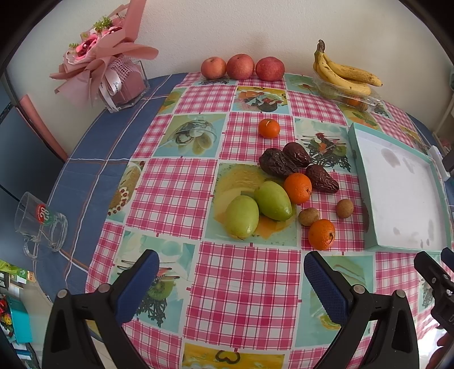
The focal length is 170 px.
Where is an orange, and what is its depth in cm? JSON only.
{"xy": [297, 185], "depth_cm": 19.0}
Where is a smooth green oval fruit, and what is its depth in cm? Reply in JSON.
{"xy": [241, 213], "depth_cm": 18.0}
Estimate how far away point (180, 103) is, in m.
0.334
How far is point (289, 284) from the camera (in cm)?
16.9
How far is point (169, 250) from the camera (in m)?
0.199
